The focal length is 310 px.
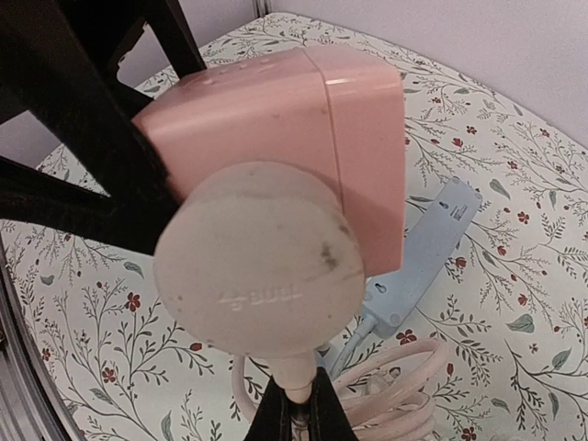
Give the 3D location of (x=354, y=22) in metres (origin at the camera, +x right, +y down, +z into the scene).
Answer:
(0.115, -0.384, 0.523)

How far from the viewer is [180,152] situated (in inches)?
2.39

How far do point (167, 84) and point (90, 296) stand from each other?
1.197ft

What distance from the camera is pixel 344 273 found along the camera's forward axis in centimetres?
4.8

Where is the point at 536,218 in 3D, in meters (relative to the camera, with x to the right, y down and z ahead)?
(0.279, -0.001, 0.289)

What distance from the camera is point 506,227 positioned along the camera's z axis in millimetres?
287

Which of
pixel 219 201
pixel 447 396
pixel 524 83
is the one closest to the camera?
pixel 219 201

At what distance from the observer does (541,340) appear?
0.22 m

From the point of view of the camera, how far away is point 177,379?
232 millimetres

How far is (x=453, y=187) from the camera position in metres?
0.29

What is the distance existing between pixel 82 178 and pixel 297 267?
17.53 inches

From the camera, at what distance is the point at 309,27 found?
549 millimetres

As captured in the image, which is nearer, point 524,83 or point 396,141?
point 396,141

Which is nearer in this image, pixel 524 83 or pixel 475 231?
pixel 475 231

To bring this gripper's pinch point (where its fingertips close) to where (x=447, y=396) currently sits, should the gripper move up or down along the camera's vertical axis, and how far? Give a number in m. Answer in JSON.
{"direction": "down", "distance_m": 0.094}

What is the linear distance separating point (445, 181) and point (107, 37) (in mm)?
336

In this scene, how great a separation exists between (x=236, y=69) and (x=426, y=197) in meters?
0.28

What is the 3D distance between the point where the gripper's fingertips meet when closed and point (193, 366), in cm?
18.5

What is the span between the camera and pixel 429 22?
42.2 centimetres

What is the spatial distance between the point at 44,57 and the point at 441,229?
11.30 inches

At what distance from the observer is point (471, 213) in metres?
0.27

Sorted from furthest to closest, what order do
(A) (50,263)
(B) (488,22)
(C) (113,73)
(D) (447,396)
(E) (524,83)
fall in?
(E) (524,83) > (B) (488,22) > (A) (50,263) > (D) (447,396) > (C) (113,73)

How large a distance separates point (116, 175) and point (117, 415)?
273mm

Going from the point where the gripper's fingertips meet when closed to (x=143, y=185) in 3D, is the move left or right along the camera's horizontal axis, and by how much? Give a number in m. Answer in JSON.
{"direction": "left", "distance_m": 0.032}

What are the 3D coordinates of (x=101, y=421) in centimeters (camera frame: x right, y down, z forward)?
(-17.8, 18.5, 20.7)

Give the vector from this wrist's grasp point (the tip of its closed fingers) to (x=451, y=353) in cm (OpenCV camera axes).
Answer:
(13.2, 6.2, 13.5)

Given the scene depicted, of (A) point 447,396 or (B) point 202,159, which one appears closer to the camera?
(B) point 202,159
